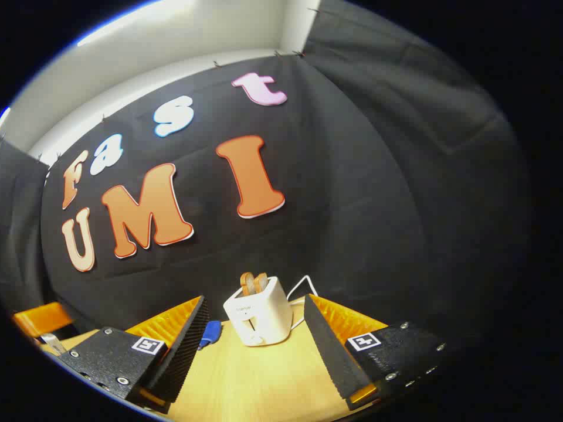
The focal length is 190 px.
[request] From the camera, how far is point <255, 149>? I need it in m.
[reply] Roughly 0.67 m
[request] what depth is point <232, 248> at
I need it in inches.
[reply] Roughly 24 in
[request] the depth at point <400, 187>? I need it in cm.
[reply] Roughly 59 cm
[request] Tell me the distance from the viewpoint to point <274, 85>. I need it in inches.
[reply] Roughly 29 in
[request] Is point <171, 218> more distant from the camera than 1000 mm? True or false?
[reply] False
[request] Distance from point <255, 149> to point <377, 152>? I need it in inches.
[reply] Roughly 20 in
